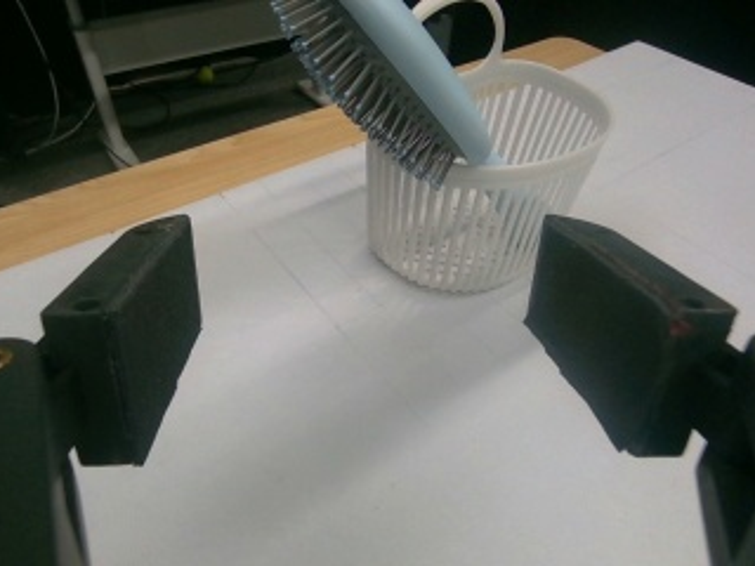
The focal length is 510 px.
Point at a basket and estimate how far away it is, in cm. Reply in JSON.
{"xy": [456, 229], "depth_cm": 26.9}
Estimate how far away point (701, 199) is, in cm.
38.6
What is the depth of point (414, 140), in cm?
21.3
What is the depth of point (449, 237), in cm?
27.4
